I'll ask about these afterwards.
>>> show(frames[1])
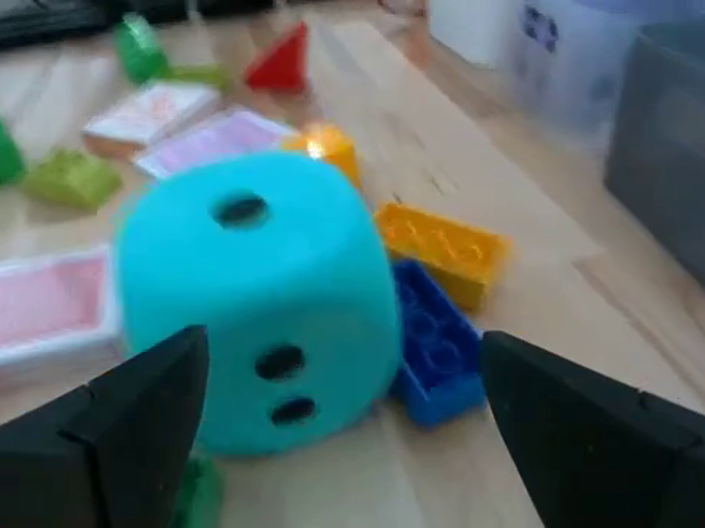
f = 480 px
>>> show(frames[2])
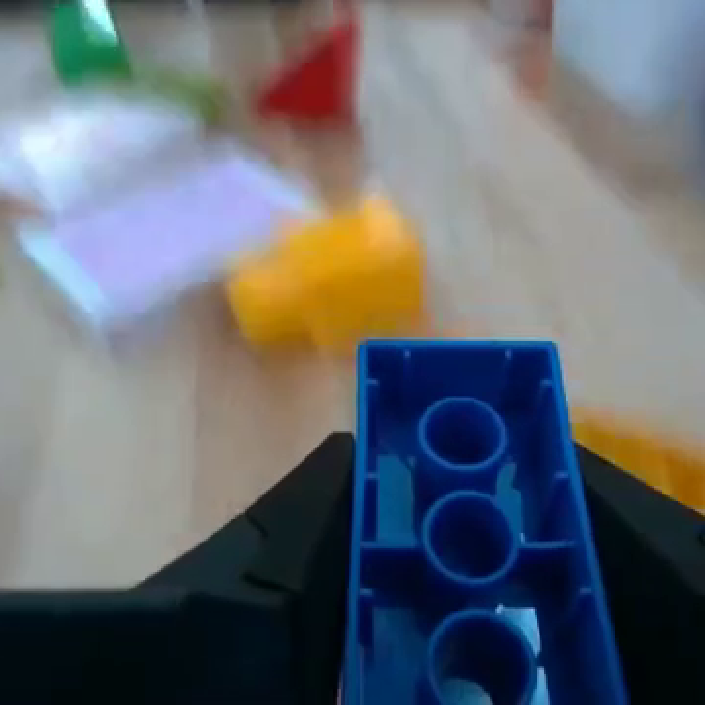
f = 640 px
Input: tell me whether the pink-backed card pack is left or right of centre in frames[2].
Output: Left
